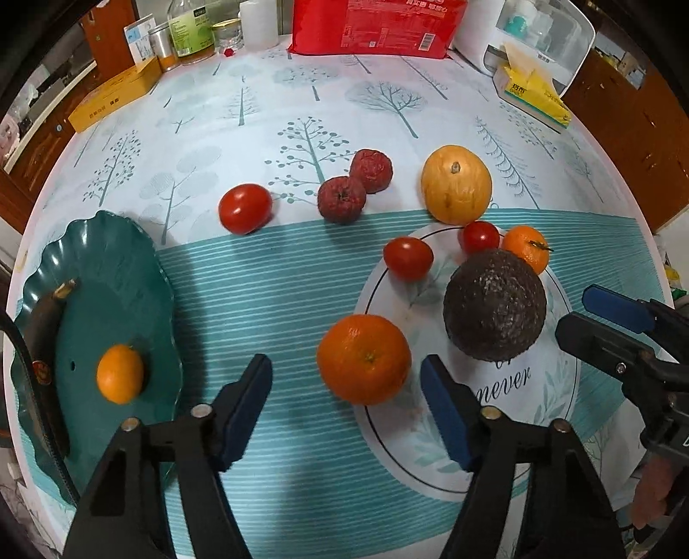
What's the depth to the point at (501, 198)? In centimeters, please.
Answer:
20 cm
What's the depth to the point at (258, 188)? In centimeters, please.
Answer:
15 cm
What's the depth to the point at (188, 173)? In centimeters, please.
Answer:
18 cm
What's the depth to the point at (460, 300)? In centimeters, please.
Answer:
12 cm
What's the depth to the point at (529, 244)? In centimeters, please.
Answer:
15 cm
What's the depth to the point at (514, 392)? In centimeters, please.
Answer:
14 cm
